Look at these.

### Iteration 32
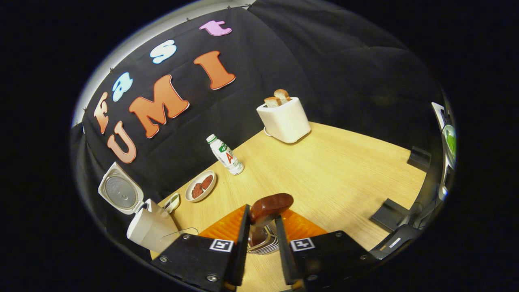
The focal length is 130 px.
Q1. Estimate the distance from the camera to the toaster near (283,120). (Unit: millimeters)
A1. Approximately 407 millimetres.


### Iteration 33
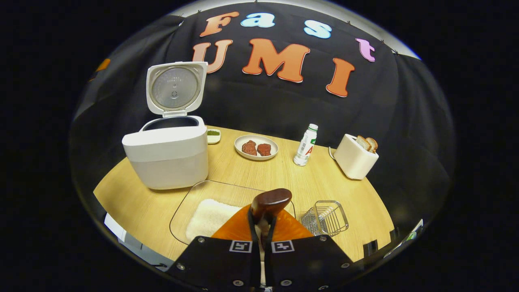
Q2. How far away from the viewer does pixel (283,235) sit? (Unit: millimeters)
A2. Approximately 79 millimetres.


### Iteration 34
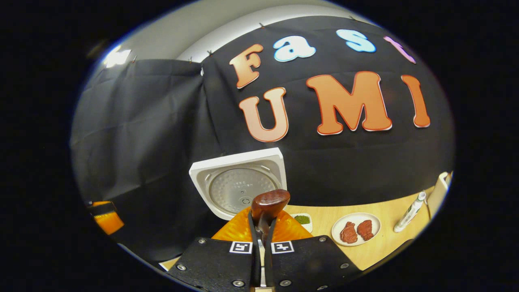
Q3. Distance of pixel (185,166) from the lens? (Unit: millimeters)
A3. Approximately 731 millimetres.

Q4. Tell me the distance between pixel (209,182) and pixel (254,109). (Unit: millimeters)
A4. Approximately 582 millimetres.

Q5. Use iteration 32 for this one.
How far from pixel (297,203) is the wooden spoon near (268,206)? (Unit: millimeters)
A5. Approximately 197 millimetres.

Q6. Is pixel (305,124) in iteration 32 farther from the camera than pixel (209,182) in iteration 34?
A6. Yes.

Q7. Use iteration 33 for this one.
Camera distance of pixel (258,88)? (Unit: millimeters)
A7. Approximately 720 millimetres.

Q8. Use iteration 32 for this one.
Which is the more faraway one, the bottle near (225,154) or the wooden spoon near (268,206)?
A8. The bottle.

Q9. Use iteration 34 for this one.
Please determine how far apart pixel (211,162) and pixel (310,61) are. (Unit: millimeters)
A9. Approximately 697 millimetres.

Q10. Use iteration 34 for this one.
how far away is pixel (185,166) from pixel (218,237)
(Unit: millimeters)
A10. Approximately 799 millimetres.

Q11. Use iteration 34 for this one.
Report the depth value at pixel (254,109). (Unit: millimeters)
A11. Approximately 746 millimetres.

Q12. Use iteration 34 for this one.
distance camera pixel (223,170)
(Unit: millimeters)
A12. Approximately 299 millimetres.

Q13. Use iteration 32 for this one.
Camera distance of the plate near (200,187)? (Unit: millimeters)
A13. Approximately 541 millimetres.

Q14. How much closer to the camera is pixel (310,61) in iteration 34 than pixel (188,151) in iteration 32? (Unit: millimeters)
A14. 247 millimetres.

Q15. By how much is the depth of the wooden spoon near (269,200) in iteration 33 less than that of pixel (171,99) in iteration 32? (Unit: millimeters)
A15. 489 millimetres.

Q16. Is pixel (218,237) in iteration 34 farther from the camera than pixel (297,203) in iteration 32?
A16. No.

